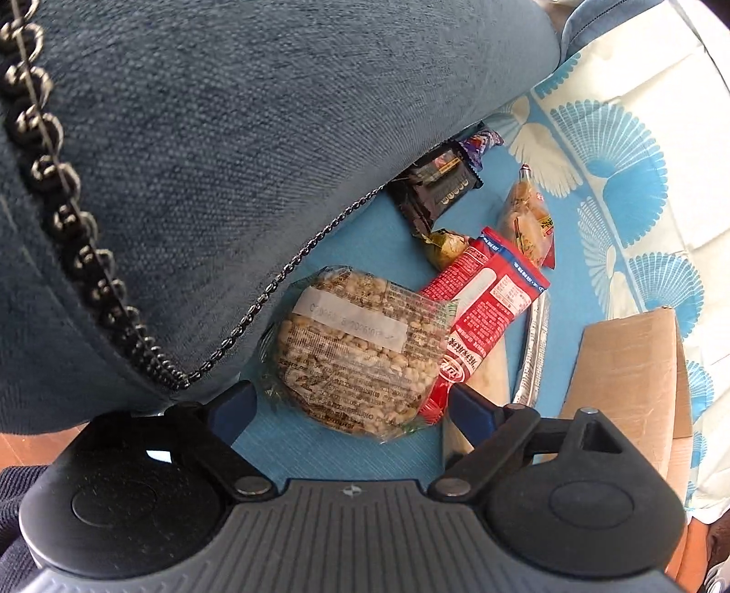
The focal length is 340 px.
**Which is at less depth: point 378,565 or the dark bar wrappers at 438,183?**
Point 378,565 is closer to the camera.

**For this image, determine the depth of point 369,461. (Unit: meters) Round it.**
Somewhere near 0.18 meters.

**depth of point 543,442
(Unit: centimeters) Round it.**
I'd estimate 8 centimeters.

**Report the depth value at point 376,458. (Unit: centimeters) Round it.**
Depth: 19 centimeters.

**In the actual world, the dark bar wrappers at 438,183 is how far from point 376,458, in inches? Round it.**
That's roughly 8 inches.

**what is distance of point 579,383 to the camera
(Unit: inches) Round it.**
Roughly 13 inches from the viewpoint.

